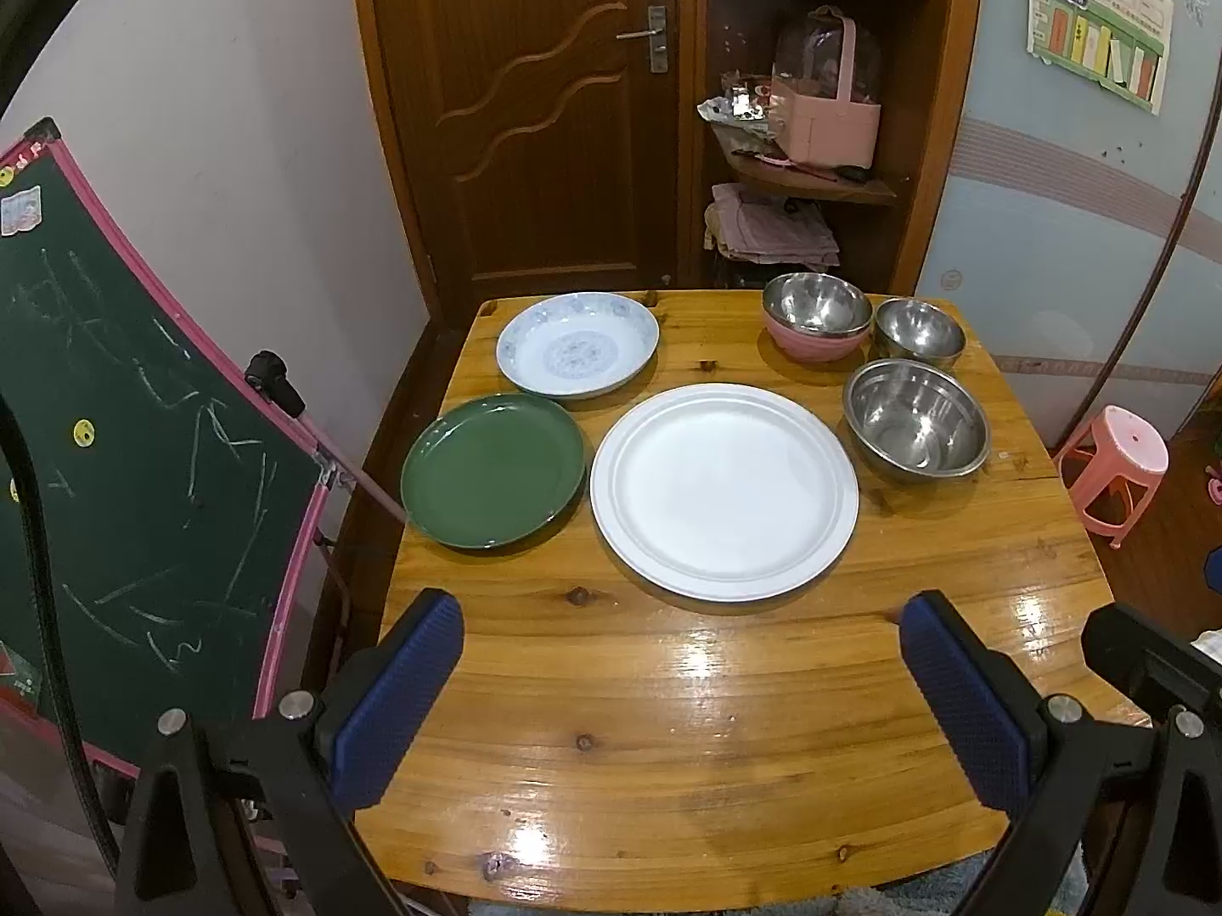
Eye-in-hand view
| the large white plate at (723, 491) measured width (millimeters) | 221 |
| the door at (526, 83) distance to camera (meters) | 1.074 |
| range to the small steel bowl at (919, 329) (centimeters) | 52.9 |
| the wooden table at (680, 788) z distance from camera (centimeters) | 28.2 |
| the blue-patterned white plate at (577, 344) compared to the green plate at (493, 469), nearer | green plate |
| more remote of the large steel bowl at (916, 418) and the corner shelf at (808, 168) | corner shelf |
